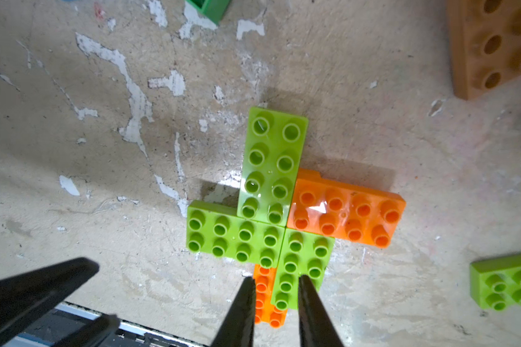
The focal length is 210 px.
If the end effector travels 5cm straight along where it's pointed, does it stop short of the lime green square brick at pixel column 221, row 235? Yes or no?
No

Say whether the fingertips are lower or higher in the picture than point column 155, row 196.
In the picture, the fingertips appear lower than point column 155, row 196.

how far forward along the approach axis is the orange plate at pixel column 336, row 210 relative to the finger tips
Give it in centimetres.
3.4cm ahead.

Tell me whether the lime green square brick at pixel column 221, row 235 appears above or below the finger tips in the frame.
In the frame, the lime green square brick at pixel column 221, row 235 is above the finger tips.

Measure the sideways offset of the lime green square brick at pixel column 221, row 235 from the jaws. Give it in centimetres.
Roughly 3.4cm to the left for the lime green square brick at pixel column 221, row 235.

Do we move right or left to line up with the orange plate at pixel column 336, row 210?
Right.

